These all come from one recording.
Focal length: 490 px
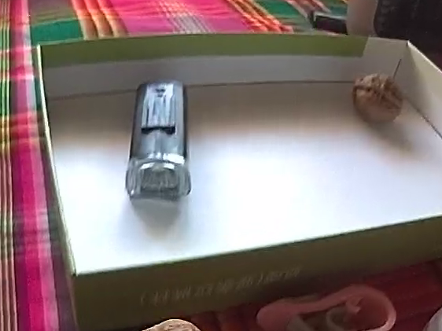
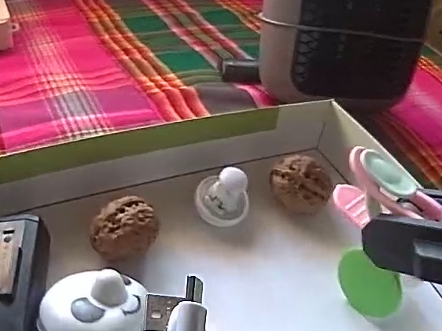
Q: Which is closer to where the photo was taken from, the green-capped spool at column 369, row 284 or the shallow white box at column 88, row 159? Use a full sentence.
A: The nearer to the camera, of the green-capped spool at column 369, row 284 and the shallow white box at column 88, row 159, is the green-capped spool.
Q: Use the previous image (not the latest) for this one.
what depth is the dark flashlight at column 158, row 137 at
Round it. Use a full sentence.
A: Relative to the camera, the dark flashlight at column 158, row 137 sits at a depth of 0.20 meters.
